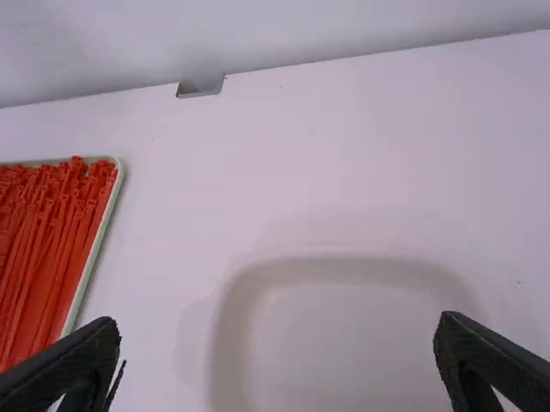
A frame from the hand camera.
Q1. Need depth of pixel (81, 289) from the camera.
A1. 33.2 cm

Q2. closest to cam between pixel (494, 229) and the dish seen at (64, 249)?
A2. pixel (494, 229)

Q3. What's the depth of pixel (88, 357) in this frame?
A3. 8.1 cm

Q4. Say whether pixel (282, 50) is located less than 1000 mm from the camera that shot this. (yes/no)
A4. yes

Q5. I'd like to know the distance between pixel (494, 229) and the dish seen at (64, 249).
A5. 41.0 cm

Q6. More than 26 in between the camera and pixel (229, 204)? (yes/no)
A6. no

